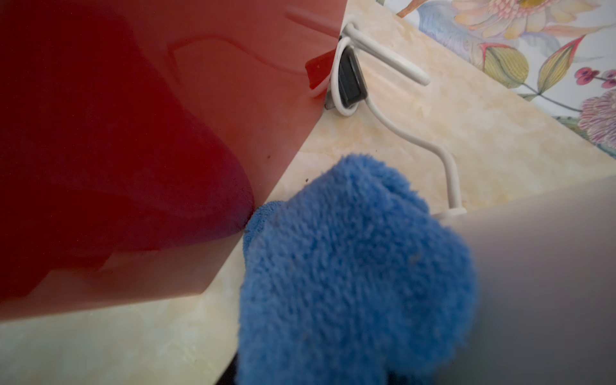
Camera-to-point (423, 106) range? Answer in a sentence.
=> It's about 24.4 centimetres away.
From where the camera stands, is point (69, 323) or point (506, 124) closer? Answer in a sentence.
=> Point (69, 323) is closer to the camera.
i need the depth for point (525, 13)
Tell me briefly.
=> Roughly 24.5 centimetres from the viewpoint.
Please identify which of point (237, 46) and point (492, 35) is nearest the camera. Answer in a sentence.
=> Point (237, 46) is the nearer one.
